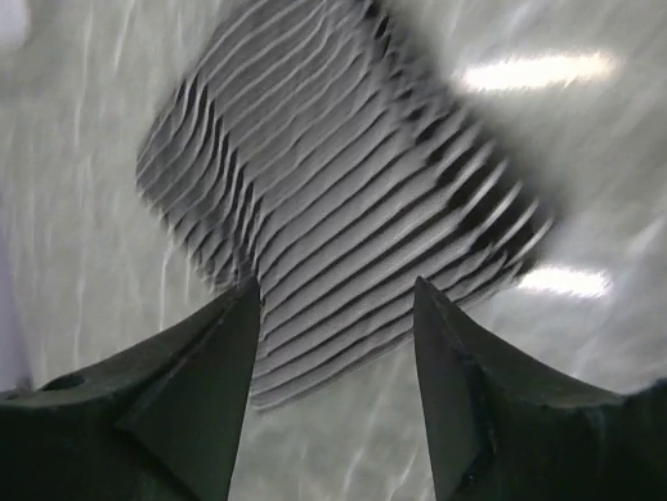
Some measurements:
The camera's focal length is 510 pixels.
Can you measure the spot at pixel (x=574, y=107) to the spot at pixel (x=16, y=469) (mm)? about 202 millimetres
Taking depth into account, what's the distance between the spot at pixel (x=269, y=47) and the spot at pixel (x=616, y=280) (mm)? about 212 millimetres
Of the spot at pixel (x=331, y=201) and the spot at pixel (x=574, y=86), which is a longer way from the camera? the spot at pixel (x=331, y=201)
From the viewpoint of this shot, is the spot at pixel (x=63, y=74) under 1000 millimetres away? yes
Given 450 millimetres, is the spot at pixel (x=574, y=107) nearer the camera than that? yes
